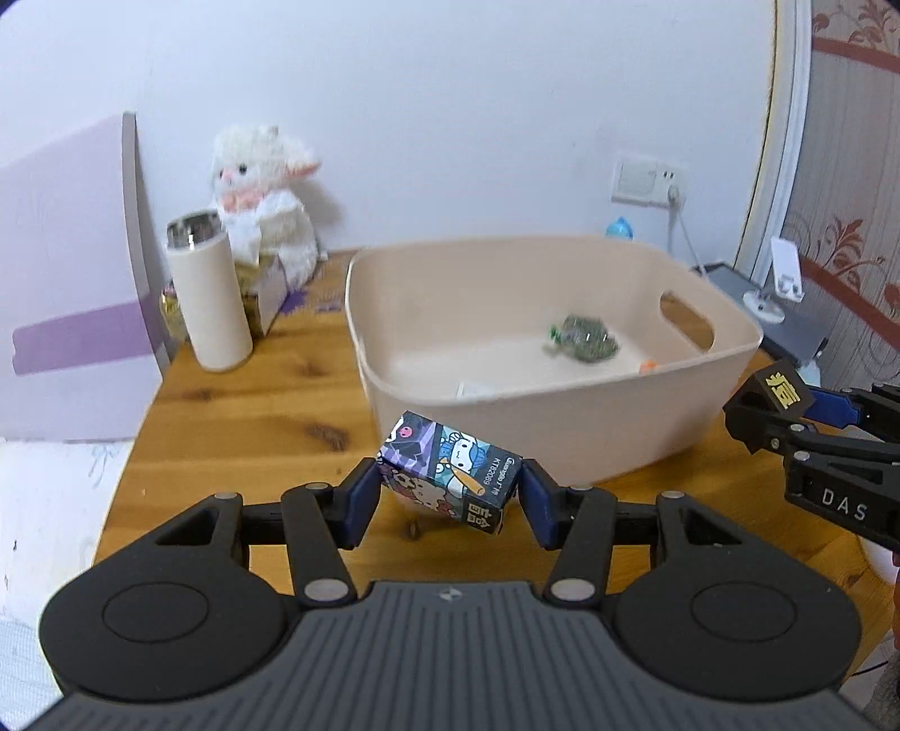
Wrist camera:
Input: If I pad the canvas so the plush lamb ends up centred, which side needs the extra padding, right or left?
Output: left
Input: Scanning the photo from its left edge to its right, does the centre come after or before the plush lamb?
Output: after
Input: To drag the tissue box @ <264, 285> away from the centre of the photo, which way should it be pulled, right or left?
Output: left
